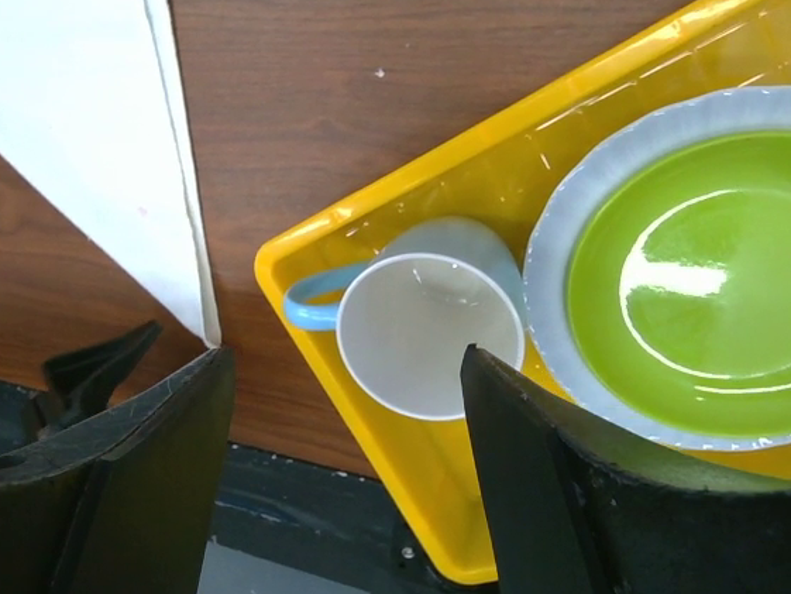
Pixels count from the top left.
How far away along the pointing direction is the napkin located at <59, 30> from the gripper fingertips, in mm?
281 millimeters

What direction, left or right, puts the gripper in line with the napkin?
Left

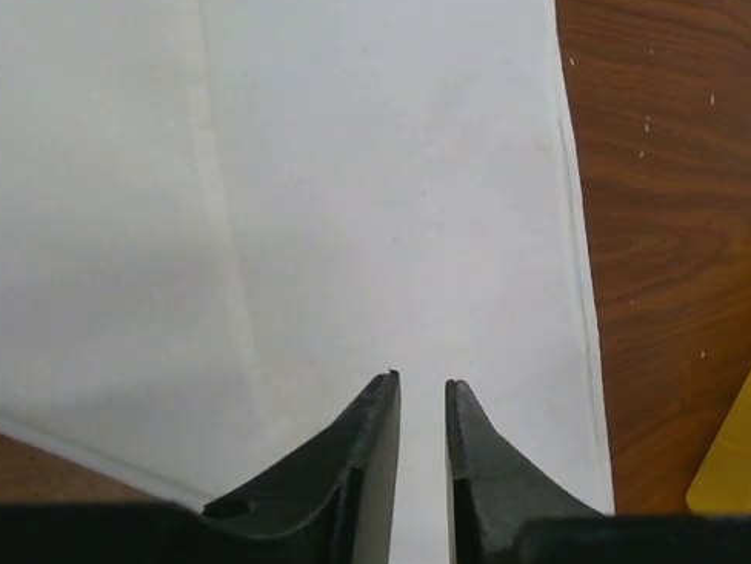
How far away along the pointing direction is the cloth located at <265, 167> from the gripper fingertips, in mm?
111 millimeters

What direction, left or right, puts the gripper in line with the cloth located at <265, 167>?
Left

